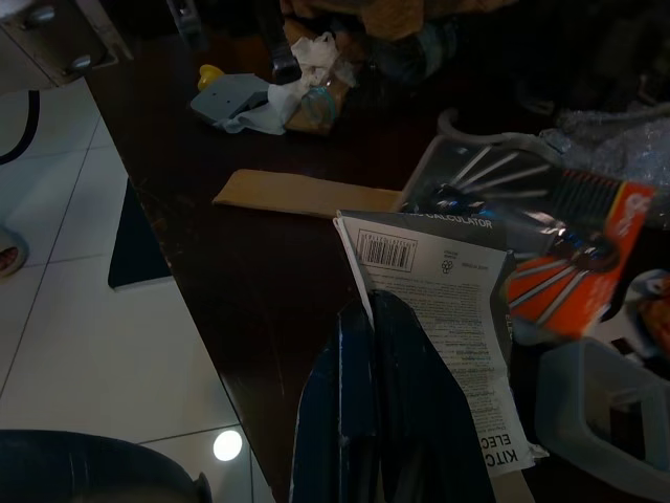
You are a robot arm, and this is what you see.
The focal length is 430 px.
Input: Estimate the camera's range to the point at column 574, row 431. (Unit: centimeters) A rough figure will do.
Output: Estimated at 17cm.
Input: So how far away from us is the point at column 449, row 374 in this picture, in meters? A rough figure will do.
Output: It's roughly 0.08m from the lens.
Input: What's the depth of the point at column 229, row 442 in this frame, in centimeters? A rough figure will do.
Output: Estimated at 89cm.
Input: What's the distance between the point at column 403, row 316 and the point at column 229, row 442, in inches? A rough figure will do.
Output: Around 36in, point to point.
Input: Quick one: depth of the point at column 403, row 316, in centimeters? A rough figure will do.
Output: Maybe 9cm.
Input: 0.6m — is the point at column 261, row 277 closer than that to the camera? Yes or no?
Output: yes
